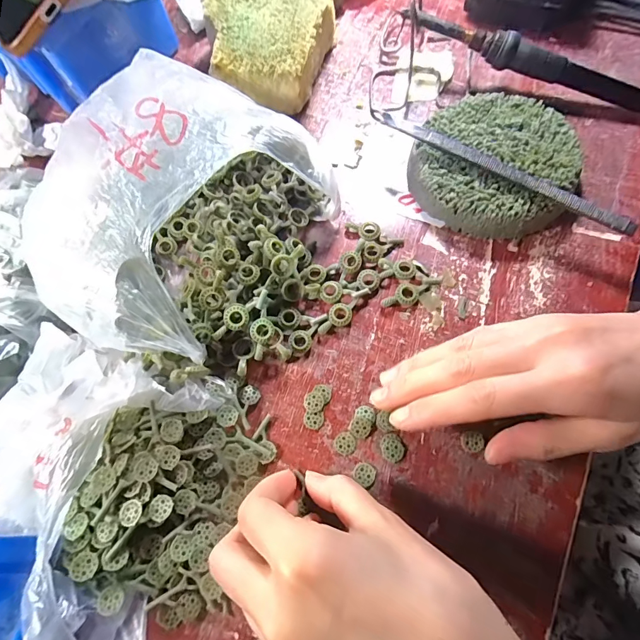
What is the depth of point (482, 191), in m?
0.243
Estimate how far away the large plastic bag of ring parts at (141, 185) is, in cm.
23.5
